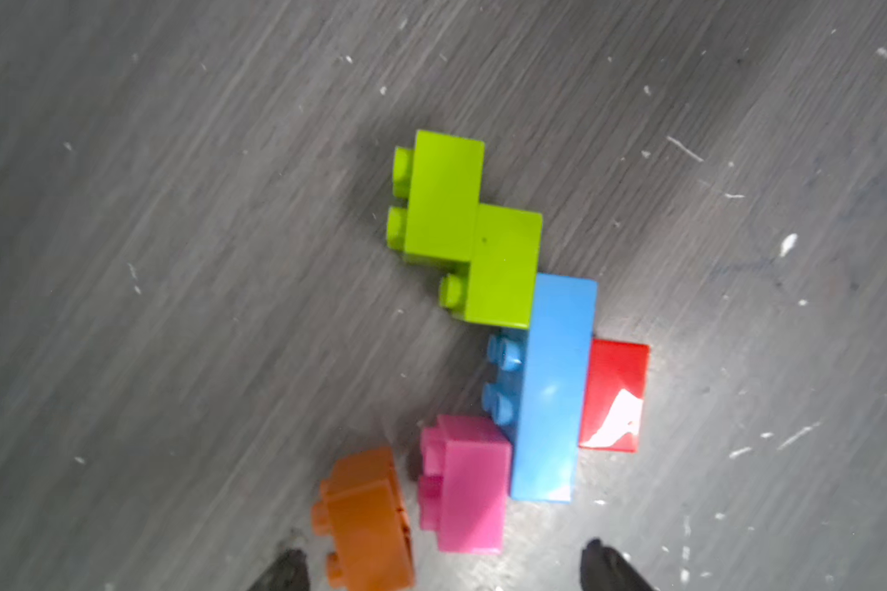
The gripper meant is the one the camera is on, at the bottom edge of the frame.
### How far are the gripper fingertips from the pink brick near 469,483?
2.9 cm

### In the gripper's frame of reference, is the red brick near 616,395 up or down from the jaws' axis, and how much?
Up: 1.7 cm

### Where does the long blue brick near 550,392 lie vertically with respect to the gripper's line of approach, according to the wrist camera?
Up: 2.1 cm

### How far across, left or right, is the long blue brick near 550,392 from the jaws?
Right: 3.3 cm

### How far does the hand have to reach forward to get level with the orange brick near 365,525?
2.0 cm

### From the jaws, how far left or right is the red brick near 616,395?
Right: 5.4 cm

### how far is the long blue brick near 550,392 in front of gripper along the direction its pointing
3.9 cm

